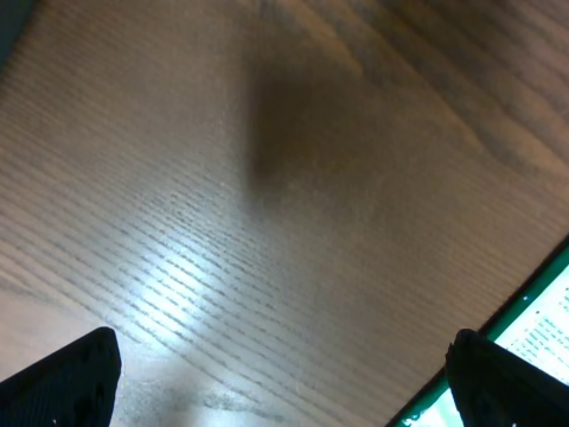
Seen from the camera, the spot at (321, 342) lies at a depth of 206 mm.
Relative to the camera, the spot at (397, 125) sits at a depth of 189 mm.
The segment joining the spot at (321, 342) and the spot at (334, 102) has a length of 124 mm.
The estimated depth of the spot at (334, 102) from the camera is 186 mm.
